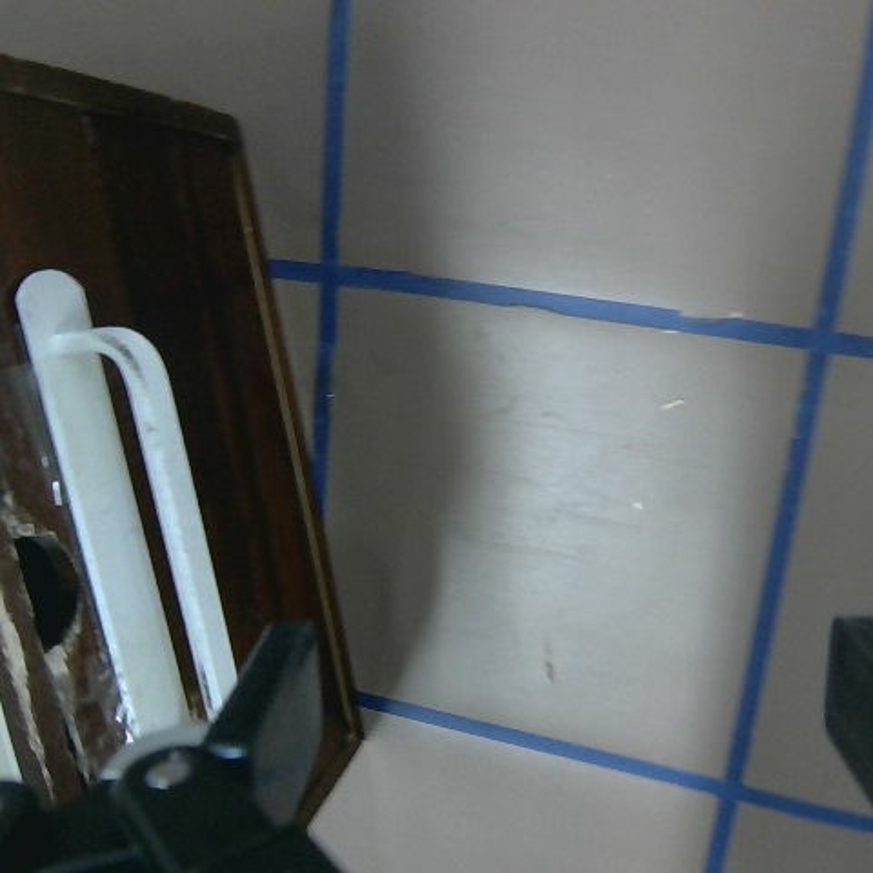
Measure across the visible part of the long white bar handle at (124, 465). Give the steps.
Actual span ≈ 16.4 cm
Edges: (77, 282), (187, 708)
Span in pixels = √((187 - 77)² + (708 - 282)²) = 440 px
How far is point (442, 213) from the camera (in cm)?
40.9
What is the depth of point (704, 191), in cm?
38.1
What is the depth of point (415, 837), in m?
0.494
